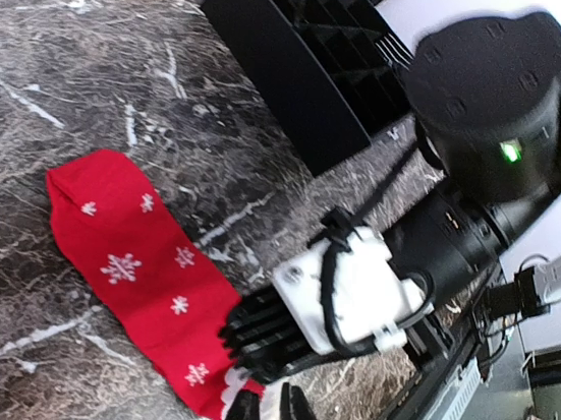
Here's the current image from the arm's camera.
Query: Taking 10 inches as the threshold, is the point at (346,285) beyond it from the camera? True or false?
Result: false
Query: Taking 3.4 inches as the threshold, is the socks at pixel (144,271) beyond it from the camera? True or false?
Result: true
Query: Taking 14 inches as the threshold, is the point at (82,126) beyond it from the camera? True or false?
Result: false
